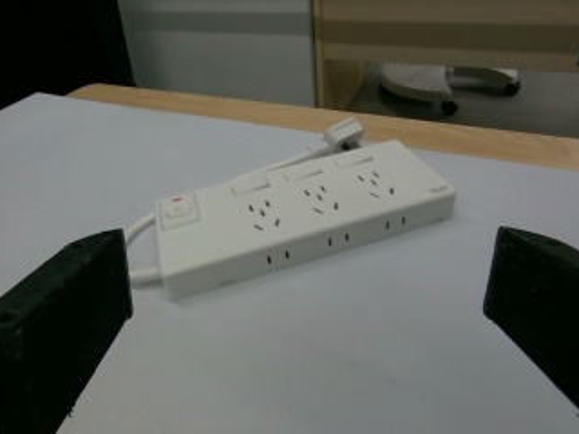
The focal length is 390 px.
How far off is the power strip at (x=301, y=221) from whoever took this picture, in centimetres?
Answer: Along the camera's viewing axis, the power strip at (x=301, y=221) is 27.1 cm out.
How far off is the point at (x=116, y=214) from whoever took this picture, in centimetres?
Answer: Along the camera's viewing axis, the point at (x=116, y=214) is 33.6 cm out.
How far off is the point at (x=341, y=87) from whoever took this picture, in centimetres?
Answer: Along the camera's viewing axis, the point at (x=341, y=87) is 169.8 cm out.
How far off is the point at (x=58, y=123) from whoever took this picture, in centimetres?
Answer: Along the camera's viewing axis, the point at (x=58, y=123) is 49.6 cm out.
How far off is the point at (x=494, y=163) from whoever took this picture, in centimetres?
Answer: Along the camera's viewing axis, the point at (x=494, y=163) is 35.0 cm out.
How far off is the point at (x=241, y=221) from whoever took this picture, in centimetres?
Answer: Along the camera's viewing axis, the point at (x=241, y=221) is 27.6 cm out.
